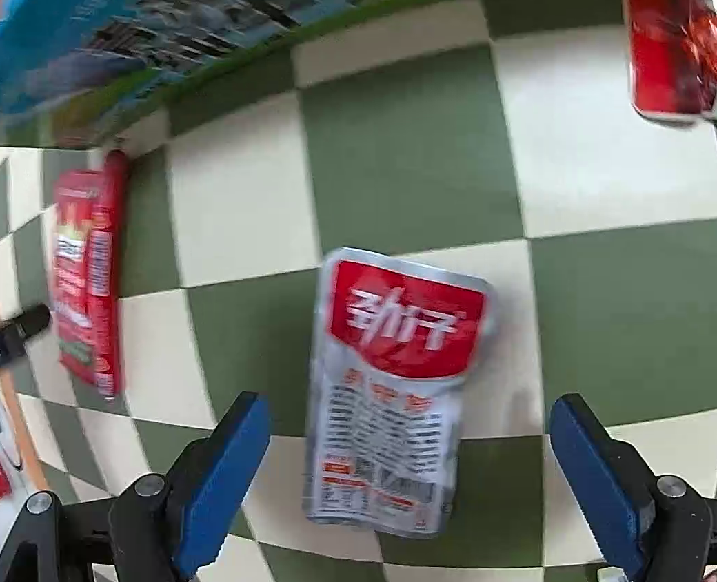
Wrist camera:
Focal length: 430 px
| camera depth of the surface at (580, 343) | 0.138 metres. |
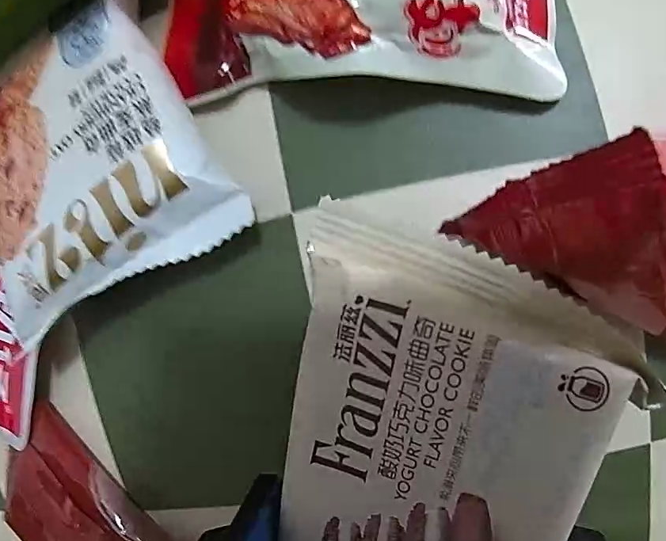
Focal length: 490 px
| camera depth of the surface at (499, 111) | 0.131 metres. |
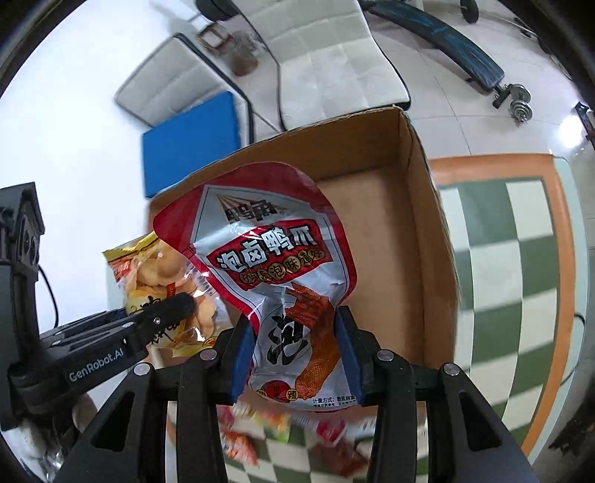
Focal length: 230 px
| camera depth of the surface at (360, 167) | 0.234 metres. |
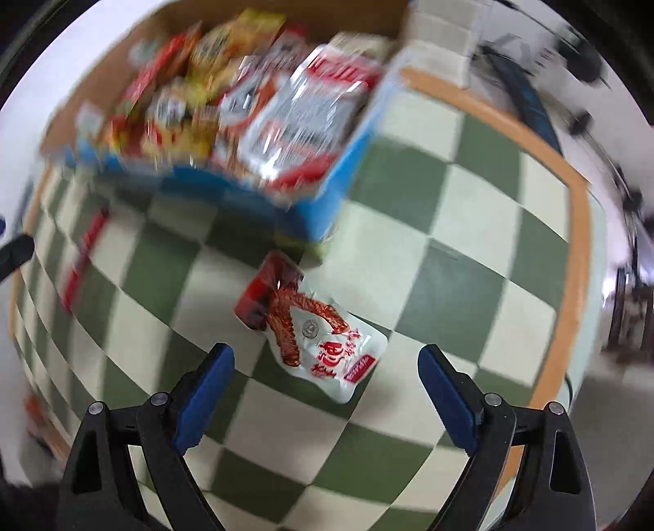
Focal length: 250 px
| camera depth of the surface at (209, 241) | 0.162 metres. |
